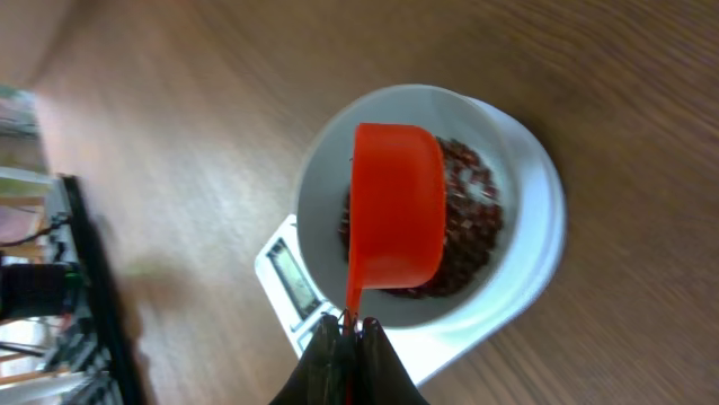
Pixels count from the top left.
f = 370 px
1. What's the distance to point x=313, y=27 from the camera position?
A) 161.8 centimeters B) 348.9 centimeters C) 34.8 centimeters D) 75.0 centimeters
C
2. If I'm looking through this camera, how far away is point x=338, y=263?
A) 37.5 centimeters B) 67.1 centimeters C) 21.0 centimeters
C
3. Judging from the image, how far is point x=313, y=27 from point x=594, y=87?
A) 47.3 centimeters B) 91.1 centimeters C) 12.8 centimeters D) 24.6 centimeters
D
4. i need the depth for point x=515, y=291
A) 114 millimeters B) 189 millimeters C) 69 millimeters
B
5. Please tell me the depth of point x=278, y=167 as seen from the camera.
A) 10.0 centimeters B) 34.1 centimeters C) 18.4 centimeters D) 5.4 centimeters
B
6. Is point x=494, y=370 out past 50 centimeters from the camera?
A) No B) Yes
A
